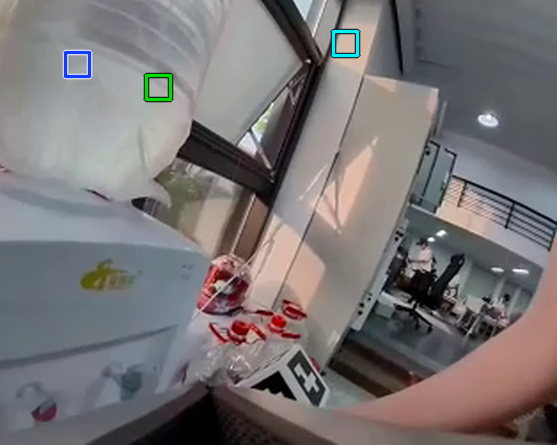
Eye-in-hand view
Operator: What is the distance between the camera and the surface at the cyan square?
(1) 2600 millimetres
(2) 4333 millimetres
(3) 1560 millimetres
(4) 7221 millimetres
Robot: 3
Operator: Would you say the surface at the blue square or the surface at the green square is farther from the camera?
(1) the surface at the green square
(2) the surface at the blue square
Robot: 1
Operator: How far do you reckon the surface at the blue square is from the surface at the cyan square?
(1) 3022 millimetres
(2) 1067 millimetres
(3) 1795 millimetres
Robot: 3
